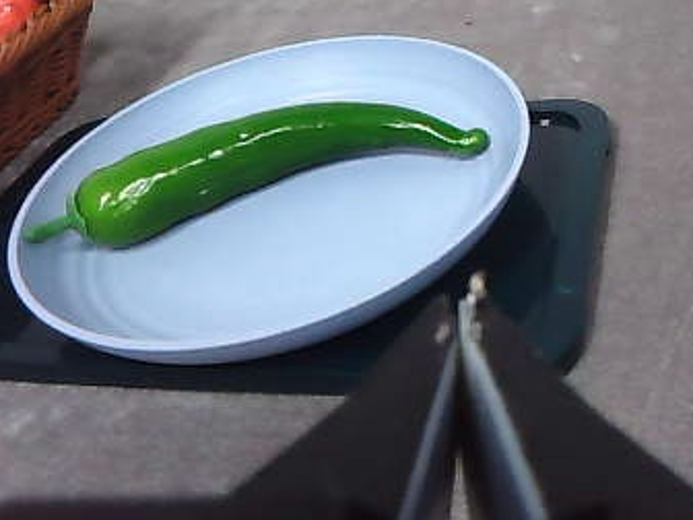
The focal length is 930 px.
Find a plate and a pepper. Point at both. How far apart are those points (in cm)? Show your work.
Plate: pixel (308, 256), depth: about 34.3 cm
Pepper: pixel (128, 201), depth: about 35.3 cm
Offset in the image plane: about 7.2 cm
Depth offset = 35.3 - 34.3 = 1.0 cm
Total distance = sqrt(offset in the image plane^2 + depth offset^2) = sqrt(7.2^2 + 1.0^2) = 7.3 cm
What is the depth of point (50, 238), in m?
0.355
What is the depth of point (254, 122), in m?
0.380
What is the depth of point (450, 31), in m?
0.505
